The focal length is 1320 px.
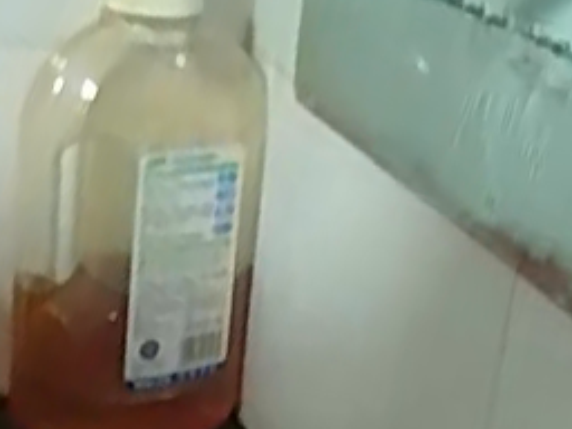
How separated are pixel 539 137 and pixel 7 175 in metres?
0.298

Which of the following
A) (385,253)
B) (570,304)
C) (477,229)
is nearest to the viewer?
(570,304)

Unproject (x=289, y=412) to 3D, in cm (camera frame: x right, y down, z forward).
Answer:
(0.2, 10.7, 71.7)

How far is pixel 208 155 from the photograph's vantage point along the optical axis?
0.600 m

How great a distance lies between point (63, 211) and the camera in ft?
2.053

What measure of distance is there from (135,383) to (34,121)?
0.134 metres

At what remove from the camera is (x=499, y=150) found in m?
0.443

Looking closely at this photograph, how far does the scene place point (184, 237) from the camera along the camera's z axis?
618mm

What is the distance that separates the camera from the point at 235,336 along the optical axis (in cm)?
66.6

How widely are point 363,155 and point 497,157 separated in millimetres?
89

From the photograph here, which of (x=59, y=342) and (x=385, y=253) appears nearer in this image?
(x=385, y=253)

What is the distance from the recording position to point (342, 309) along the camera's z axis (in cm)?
62.1

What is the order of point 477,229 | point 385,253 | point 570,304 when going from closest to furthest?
point 570,304
point 477,229
point 385,253

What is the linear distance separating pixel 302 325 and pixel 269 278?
0.033 m

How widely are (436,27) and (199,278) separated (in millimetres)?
218

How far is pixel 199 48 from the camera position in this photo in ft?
2.014

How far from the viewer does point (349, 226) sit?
0.581 m

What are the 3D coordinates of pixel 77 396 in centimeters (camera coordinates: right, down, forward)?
(-10.0, 8.7, 63.1)

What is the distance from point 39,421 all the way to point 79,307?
0.075 metres

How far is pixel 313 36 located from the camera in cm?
61.7

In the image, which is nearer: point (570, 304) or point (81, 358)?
point (570, 304)

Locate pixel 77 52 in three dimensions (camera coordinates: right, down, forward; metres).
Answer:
(-0.100, -0.078, 0.632)

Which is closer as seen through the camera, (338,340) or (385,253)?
(385,253)
